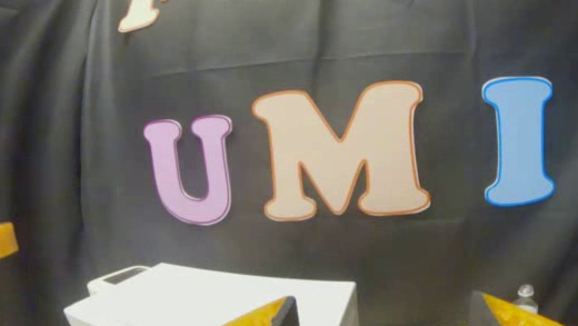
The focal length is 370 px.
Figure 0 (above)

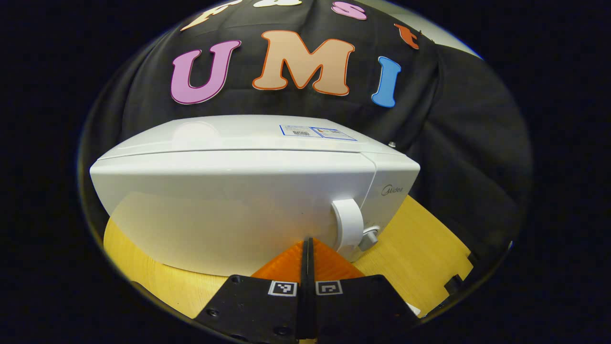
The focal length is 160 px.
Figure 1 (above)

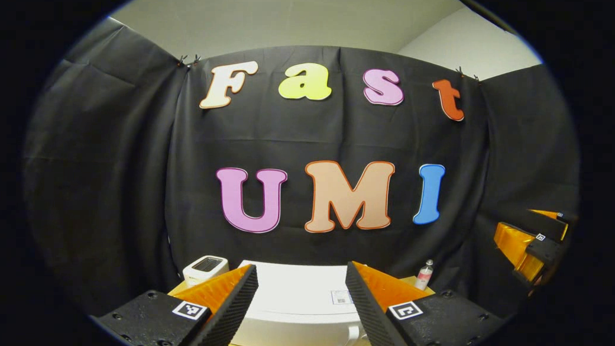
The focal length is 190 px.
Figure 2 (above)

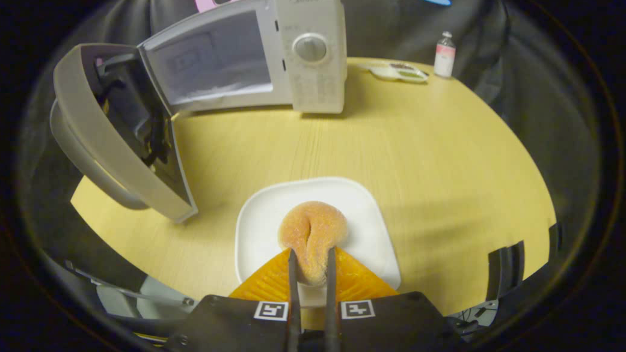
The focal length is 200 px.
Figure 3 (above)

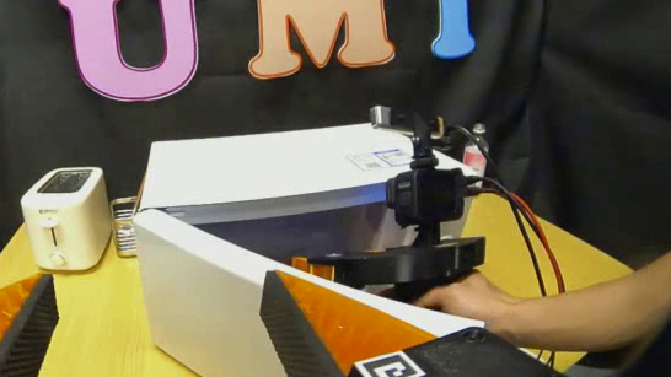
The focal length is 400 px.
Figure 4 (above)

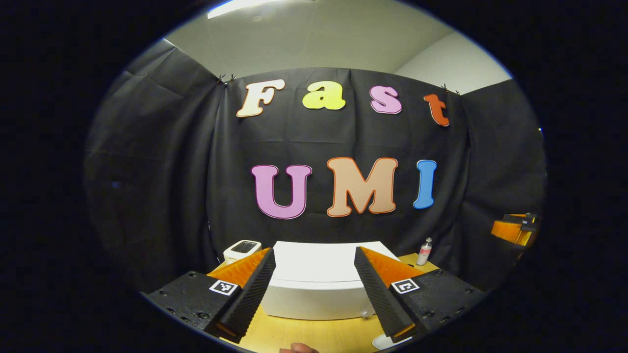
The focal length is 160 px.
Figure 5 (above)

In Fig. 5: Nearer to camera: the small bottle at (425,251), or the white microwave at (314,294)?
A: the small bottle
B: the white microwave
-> B: the white microwave
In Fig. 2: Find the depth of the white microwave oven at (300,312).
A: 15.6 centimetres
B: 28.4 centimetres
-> B: 28.4 centimetres
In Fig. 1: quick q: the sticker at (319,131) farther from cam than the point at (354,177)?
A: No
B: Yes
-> B: Yes
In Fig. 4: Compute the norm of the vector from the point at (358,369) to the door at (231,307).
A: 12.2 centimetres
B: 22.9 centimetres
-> B: 22.9 centimetres
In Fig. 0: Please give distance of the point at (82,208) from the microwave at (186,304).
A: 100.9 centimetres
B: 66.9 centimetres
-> B: 66.9 centimetres
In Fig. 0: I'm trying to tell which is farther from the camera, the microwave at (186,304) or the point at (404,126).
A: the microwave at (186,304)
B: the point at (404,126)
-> B: the point at (404,126)
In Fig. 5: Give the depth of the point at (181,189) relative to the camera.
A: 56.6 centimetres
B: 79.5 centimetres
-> A: 56.6 centimetres
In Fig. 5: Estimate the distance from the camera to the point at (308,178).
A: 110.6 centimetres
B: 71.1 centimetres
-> B: 71.1 centimetres
